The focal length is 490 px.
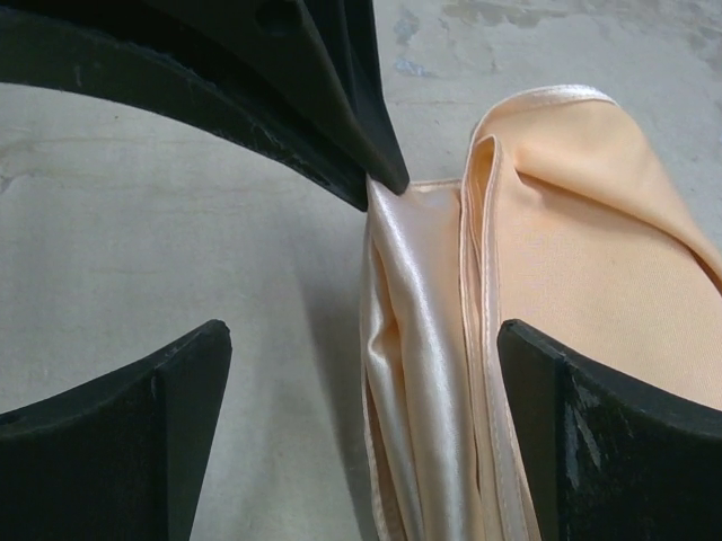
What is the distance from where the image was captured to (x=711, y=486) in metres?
0.057

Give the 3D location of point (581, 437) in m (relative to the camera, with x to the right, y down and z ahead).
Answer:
(0.042, 0.032, 0.092)

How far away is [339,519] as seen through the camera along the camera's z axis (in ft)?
0.496

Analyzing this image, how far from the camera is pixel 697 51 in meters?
0.270

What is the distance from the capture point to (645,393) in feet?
0.285

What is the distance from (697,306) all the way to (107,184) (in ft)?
0.836

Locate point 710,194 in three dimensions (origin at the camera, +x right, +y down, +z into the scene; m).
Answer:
(0.156, -0.034, 0.215)

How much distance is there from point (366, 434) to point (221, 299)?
82mm

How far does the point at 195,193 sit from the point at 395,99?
11.3cm

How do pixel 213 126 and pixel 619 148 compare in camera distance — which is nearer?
pixel 213 126

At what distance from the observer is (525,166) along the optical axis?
0.198m

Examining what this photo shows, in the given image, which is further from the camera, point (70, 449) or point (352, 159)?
point (352, 159)

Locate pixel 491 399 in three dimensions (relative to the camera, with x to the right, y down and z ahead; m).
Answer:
(0.040, 0.039, 0.147)

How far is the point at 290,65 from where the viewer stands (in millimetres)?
102

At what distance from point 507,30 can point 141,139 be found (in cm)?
21.3

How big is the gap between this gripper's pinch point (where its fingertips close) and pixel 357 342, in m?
0.035

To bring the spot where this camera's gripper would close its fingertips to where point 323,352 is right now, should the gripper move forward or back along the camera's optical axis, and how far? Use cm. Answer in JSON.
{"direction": "forward", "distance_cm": 3.2}

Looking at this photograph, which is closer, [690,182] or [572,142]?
[572,142]

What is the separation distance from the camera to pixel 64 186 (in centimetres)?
23.2

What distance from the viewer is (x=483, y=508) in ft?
0.442

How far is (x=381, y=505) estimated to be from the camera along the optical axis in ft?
0.489

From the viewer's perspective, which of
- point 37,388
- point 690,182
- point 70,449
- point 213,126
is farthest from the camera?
point 690,182

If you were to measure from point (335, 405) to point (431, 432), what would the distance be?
0.050 m

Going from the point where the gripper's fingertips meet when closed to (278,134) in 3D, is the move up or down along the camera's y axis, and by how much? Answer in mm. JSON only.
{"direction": "up", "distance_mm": 51}

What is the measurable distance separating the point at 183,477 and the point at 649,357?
0.153m

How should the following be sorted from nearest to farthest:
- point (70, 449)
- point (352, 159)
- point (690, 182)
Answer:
point (70, 449)
point (352, 159)
point (690, 182)

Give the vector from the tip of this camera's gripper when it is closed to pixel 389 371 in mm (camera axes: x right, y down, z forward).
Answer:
(7, 11, -10)
